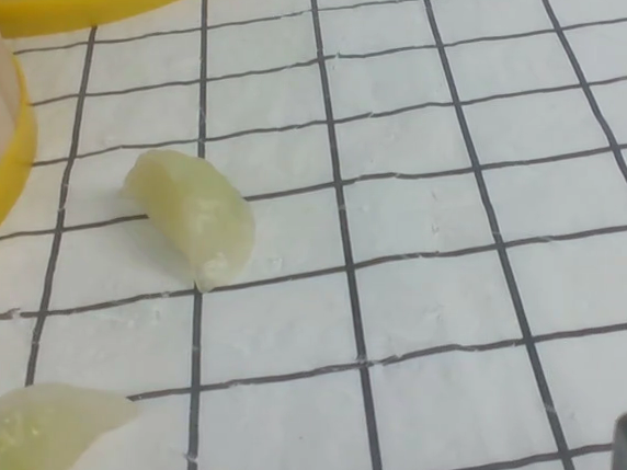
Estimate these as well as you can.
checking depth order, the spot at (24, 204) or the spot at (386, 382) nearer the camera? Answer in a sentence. Pretty sure it's the spot at (386, 382).
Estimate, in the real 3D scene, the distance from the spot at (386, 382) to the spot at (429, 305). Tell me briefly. ~1.2 inches
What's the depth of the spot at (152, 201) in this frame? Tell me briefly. Maybe 12.8 inches.
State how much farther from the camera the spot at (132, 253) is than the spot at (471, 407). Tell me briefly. Roughly 2.6 inches farther from the camera.
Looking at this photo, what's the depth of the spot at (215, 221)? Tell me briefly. 12.3 inches, roughly.
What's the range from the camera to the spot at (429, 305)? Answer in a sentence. I'd estimate 11.6 inches.
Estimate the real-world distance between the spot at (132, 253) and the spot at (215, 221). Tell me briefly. Looks like 1.4 inches.
